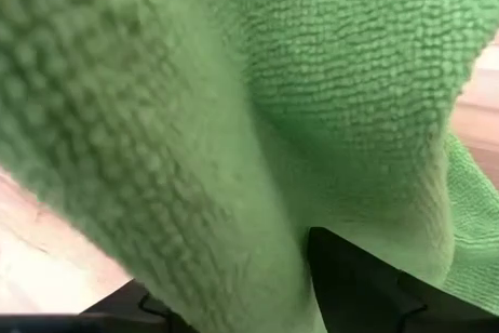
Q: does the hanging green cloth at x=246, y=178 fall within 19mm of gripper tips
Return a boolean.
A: False
